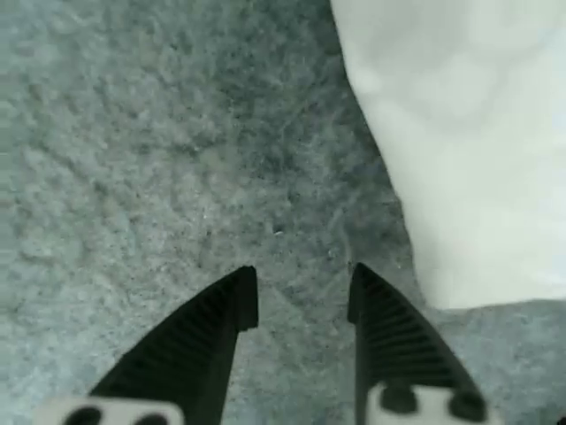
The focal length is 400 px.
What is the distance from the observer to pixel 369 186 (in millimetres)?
140

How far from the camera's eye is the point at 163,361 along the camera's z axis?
9.0 centimetres

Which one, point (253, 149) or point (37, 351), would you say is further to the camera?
point (37, 351)

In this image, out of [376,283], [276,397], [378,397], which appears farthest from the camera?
[276,397]

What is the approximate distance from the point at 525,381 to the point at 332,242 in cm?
14.3

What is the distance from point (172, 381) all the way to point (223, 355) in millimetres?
21

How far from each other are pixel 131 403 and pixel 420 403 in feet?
0.17

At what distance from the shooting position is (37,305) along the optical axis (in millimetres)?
194

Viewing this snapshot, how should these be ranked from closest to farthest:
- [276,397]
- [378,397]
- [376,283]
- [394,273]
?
[378,397] < [376,283] < [394,273] < [276,397]

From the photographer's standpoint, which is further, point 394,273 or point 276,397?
point 276,397

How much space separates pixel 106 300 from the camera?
189 millimetres

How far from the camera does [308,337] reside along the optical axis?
0.655 ft

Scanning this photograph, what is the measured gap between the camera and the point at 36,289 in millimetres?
186

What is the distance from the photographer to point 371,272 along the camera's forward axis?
0.412 feet

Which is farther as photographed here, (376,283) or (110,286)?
(110,286)

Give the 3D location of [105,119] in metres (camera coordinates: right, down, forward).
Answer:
(-0.055, -0.029, 0.131)

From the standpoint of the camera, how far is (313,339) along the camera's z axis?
7.90 inches

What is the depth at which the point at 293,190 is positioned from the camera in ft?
0.47

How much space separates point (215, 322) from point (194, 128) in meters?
0.06

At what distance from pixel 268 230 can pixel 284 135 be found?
0.04 m

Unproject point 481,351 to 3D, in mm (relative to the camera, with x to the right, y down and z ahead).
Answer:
(97, 67, 191)

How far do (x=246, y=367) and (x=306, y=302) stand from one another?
2.45 inches

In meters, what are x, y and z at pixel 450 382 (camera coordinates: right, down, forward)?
(0.035, 0.035, 0.082)
